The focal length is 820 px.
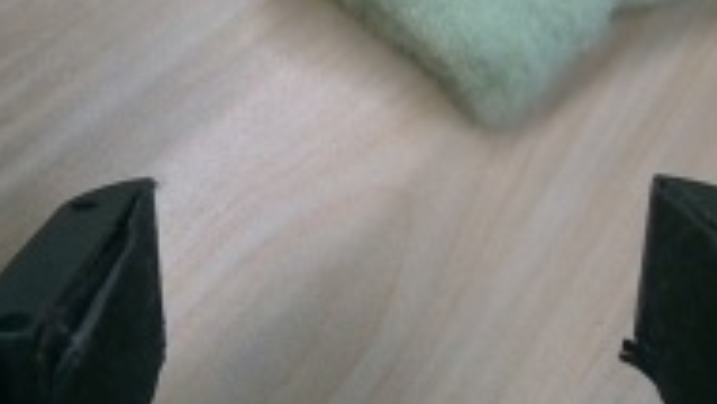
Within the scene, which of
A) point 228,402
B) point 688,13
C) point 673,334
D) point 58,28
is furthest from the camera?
point 688,13

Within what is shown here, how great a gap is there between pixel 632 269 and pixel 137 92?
0.318 ft

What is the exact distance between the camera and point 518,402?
0.139 metres

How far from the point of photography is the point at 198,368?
0.129 metres

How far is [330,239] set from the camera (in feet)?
0.470

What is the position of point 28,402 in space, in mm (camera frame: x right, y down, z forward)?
(-27, 16, 66)

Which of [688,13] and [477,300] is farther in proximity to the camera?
[688,13]

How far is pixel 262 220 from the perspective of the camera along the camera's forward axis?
142mm

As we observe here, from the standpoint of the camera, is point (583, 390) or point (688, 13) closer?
point (583, 390)

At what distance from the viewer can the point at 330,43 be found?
6.32 inches

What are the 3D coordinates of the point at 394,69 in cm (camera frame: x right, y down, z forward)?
(0.7, -2.6, 16.1)

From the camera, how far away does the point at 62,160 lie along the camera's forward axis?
0.453ft

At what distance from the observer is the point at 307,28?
0.161 metres

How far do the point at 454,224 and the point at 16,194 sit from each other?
2.98 inches

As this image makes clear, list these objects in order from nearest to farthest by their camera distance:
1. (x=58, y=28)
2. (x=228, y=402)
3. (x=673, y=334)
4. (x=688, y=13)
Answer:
(x=673, y=334), (x=228, y=402), (x=58, y=28), (x=688, y=13)

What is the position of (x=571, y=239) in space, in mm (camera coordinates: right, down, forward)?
(40, 7, 154)

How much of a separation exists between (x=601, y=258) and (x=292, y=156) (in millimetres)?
61

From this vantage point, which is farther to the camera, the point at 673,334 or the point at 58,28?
the point at 58,28

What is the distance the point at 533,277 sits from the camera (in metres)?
0.149

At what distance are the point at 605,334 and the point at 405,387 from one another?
0.128ft

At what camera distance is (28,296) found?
0.071 meters

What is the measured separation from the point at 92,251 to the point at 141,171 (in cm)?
6.3

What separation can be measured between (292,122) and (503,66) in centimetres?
4.0
